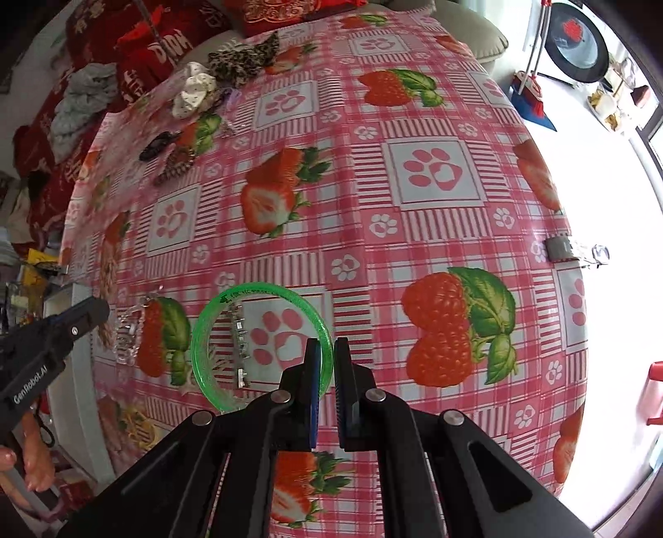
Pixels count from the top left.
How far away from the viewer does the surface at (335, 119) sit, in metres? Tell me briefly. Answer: Close to 0.204 m.
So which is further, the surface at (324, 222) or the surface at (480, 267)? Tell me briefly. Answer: The surface at (324, 222), by depth.
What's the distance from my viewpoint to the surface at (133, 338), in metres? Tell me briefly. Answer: Somewhere near 0.209 m.
